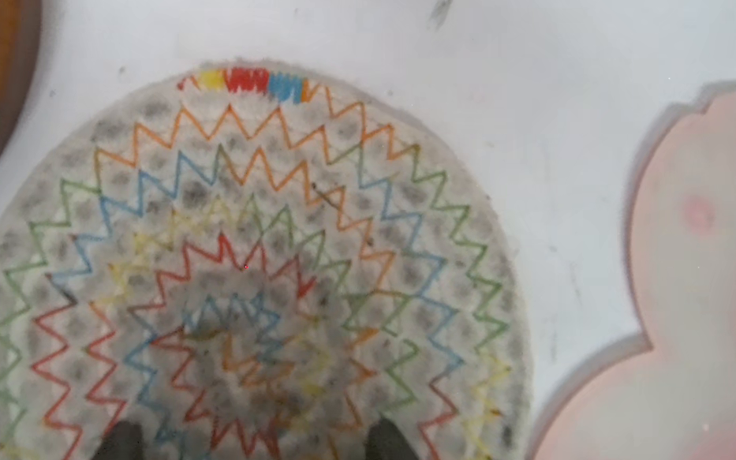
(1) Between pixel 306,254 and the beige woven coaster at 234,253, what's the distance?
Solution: 0.014 metres.
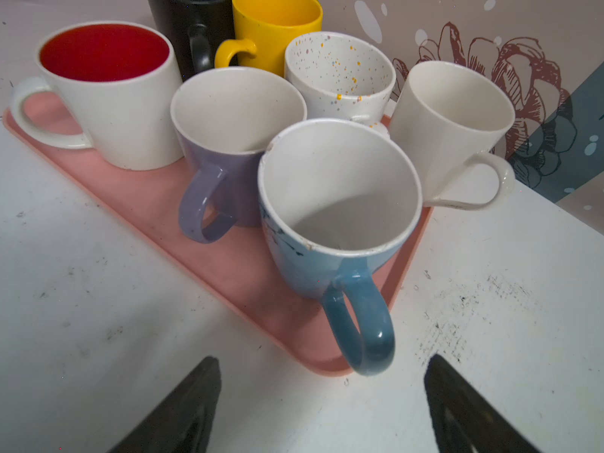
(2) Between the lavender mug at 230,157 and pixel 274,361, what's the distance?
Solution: 0.128 metres.
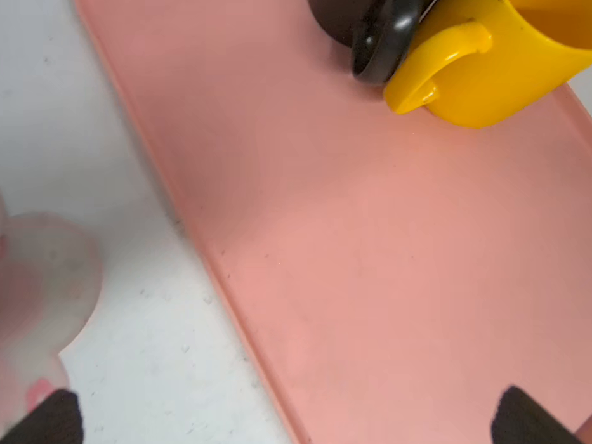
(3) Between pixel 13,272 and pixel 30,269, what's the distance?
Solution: 0.008 metres.
